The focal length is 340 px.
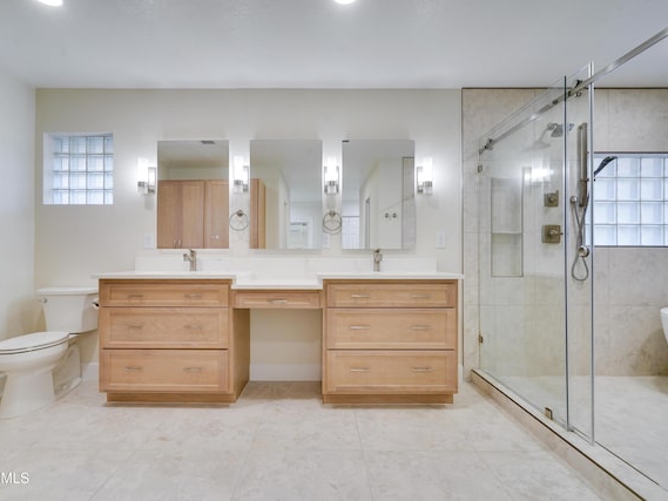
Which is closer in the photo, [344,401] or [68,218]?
[344,401]

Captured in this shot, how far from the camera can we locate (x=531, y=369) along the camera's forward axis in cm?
215

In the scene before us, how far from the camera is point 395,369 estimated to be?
2106mm

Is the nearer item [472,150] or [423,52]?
[423,52]

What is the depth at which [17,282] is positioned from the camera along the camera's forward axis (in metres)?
2.43

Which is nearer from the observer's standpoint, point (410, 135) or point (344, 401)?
point (344, 401)

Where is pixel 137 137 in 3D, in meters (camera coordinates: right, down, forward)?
(-1.53, -0.88, 2.61)

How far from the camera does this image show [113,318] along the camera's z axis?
6.76 feet

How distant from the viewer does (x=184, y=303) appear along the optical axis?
6.83 feet

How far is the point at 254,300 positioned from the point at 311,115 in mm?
1494

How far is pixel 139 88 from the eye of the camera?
259 cm

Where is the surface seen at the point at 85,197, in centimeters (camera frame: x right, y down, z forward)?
(-203, -43, 272)

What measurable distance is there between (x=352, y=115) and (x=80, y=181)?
2.27m

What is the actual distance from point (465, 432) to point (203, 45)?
2.73 m

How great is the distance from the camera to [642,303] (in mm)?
2665

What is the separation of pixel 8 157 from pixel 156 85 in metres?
1.16

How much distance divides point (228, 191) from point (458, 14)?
1863 mm

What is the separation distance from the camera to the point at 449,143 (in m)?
2.68

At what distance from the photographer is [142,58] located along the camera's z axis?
7.20 ft

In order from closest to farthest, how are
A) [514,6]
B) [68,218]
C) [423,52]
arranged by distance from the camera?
[514,6] < [423,52] < [68,218]

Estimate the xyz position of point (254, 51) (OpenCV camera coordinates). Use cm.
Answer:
(-51, -126, 214)

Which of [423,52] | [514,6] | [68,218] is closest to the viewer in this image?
[514,6]

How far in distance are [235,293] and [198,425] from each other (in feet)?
2.50
